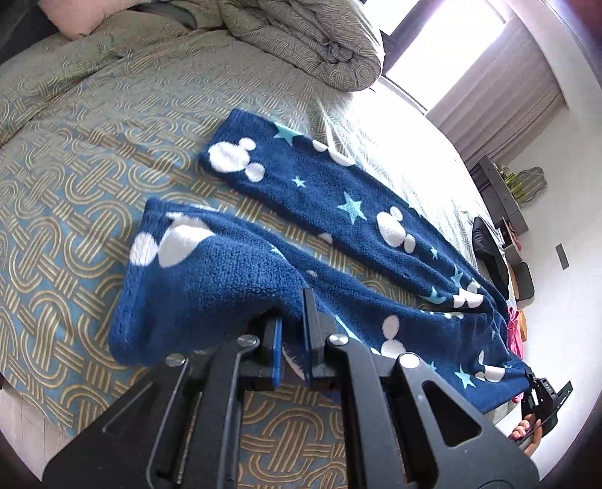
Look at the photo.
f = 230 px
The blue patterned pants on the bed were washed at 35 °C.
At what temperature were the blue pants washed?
The blue pants were washed at 35 °C.

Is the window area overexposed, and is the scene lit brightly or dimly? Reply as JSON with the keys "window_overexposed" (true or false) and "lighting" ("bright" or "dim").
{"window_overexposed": true, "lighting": "bright"}

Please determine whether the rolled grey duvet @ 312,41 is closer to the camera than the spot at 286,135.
no

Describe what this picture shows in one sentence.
A black gripper holds one leg of a pair of dark blue fleecy pants with white mouse-head shapes and light blue stars, spread over a patterned bed in a bright bedroom.

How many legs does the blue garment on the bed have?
Two legs.

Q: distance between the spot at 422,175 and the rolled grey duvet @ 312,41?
55.7 cm

